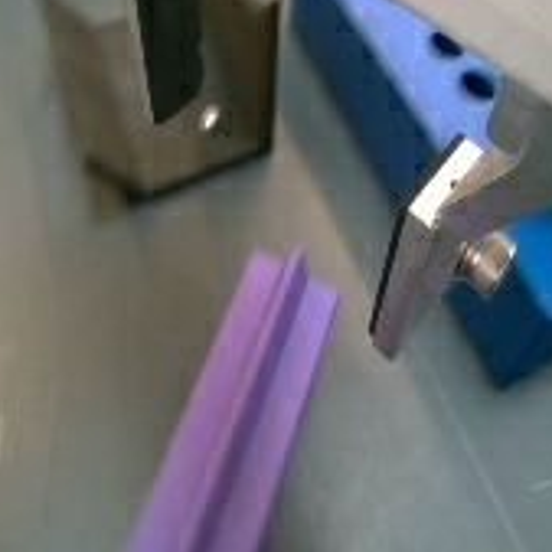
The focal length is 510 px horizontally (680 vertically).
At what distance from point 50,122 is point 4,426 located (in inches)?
5.81

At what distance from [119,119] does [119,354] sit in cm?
11.1

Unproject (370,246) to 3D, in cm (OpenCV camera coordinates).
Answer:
(5.0, -1.2, 27.6)

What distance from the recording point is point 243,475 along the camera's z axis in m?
0.19

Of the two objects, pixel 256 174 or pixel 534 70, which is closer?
pixel 534 70

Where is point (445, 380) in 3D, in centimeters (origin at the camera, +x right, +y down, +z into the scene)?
(8.0, 3.7, 24.3)

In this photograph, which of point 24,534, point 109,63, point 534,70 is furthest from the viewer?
point 109,63

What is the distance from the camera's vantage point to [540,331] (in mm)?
210

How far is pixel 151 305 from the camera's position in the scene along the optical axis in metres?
0.25

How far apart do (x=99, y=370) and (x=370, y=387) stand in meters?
0.13

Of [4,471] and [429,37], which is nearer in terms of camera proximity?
[4,471]

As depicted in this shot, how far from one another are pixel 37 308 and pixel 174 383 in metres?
0.08

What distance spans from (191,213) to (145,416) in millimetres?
91

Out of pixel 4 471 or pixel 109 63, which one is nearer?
pixel 4 471

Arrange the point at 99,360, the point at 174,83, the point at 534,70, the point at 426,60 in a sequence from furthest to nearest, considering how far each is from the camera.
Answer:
the point at 426,60 → the point at 99,360 → the point at 174,83 → the point at 534,70

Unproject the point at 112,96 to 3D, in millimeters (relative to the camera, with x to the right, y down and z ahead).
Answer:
(-98, -81, 301)

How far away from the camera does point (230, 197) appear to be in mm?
285

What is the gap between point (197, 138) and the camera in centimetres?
29.4

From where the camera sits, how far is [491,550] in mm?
211

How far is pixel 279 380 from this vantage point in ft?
0.68

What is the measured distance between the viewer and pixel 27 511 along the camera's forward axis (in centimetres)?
20.5

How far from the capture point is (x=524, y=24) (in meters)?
0.07

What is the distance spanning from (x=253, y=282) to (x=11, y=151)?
16.8cm
